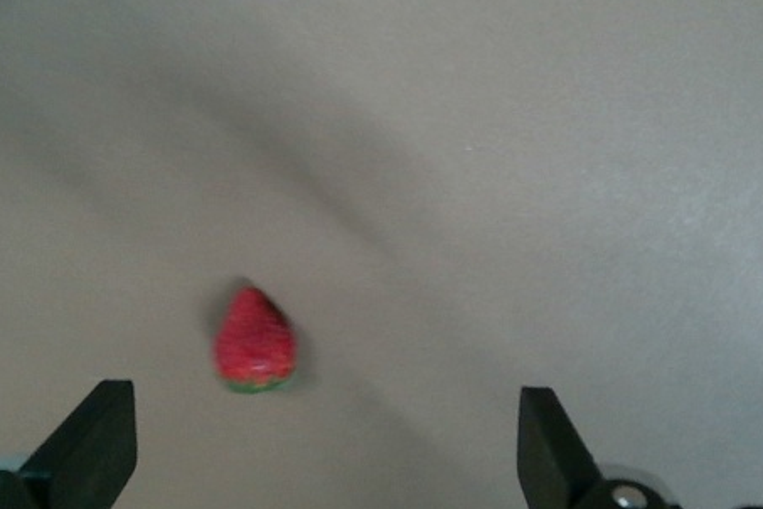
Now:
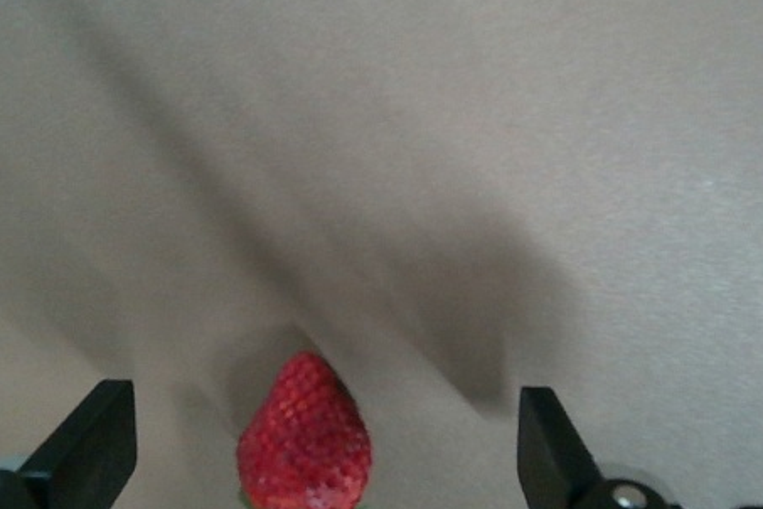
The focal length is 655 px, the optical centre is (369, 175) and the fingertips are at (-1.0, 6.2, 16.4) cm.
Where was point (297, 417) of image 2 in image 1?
[242, 321]
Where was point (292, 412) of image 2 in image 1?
[239, 319]
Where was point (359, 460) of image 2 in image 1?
[286, 343]
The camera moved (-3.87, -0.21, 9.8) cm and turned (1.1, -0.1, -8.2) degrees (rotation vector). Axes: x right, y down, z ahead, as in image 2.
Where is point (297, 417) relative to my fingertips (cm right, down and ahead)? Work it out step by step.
Same point in image 1: (242, 321)
Lens distortion: small
Corrected for the turn = (242, 321) rotated by (-1.1, 0.1, 8.2) degrees = (222, 315)
Disparity in y = 315 − 417 = -102 px
Pixels from centre = 315 − 175 = 140 px
Depth = (focal length × move down − pixels from centre × move ahead) ÷ disparity = (655 × (-0.21) − 140 × 9.8) ÷ (-102) = (-137.55 − 1372) ÷ (-102) = -1509.55 ÷ (-102) = 14.8 cm
Right of the camera = (x − centre x) × depth ÷ focal length = (297 − 369) × 14.8 ÷ 655 = -1.6 cm
Down from the camera = (y − centre y) × depth ÷ focal length = (417 − 175) × 14.8 ÷ 655 = 5.5 cm
From the fingertips = (right, down, depth) − fingertips = (-1.6, 5.5, 14.8) − (-1.0, 6.2, 16.4) = (-0.6, -0.7, -1.6) cm
Between the fingers? yes
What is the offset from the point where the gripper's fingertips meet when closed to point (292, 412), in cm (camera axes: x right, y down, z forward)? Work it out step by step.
Same point in image 1: (239, 319)
Lens distortion: small
Corrected for the turn = (239, 319) rotated by (-1.1, 0.1, 8.2) degrees = (219, 312)
Disparity in y = 312 − 412 = -100 px
Pixels from centre = 312 − 175 = 137 px
Depth = (focal length × move down − pixels from centre × move ahead) ÷ disparity = (655 × (-0.21) − 137 × 9.8) ÷ (-100) = (-137.55 − 1342.6) ÷ (-100) = -1480.15 ÷ (-100) = 14.8 cm
Right of the camera = (x − centre x) × depth ÷ focal length = (292 − 369) × 14.8 ÷ 655 = -1.7 cm
Down from the camera = (y − centre y) × depth ÷ focal length = (412 − 175) × 14.8 ÷ 655 = 5.4 cm
From the fingertips = (right, down, depth) − fingertips = (-1.7, 5.4, 14.8) − (-1.0, 6.2, 16.4) = (-0.7, -0.8, -1.6) cm
Between the fingers? maybe
